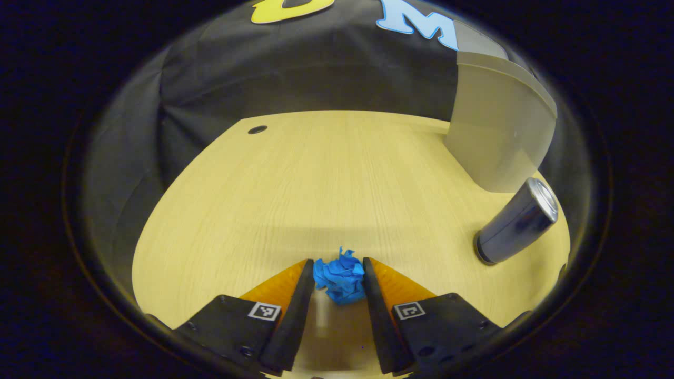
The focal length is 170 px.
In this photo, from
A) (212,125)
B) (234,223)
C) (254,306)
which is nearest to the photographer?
(254,306)

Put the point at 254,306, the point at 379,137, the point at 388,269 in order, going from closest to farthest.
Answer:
the point at 254,306 → the point at 388,269 → the point at 379,137

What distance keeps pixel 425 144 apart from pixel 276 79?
495 millimetres

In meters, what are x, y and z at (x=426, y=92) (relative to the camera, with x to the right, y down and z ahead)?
(0.288, -0.373, 0.396)

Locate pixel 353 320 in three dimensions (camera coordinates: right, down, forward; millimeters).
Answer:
(14, 125, 106)

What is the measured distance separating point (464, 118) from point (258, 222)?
42.7cm

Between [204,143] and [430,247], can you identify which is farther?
[204,143]

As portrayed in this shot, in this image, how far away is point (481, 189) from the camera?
0.751 ft

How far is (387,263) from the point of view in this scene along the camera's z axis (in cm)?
15.1

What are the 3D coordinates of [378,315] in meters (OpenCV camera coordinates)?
(0.022, 0.076, 0.067)

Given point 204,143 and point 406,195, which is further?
point 204,143

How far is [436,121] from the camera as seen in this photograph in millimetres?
479

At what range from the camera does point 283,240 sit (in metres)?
0.171

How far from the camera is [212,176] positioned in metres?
0.253

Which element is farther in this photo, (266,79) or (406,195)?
(266,79)

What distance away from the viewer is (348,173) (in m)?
0.253

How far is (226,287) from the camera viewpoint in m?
0.122

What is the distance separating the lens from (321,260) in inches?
5.64

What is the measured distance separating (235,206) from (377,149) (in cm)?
26.8

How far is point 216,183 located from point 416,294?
31.9 cm

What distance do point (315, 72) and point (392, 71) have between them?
9.47 inches

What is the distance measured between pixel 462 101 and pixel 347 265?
0.399m

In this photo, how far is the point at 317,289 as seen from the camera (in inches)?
5.08
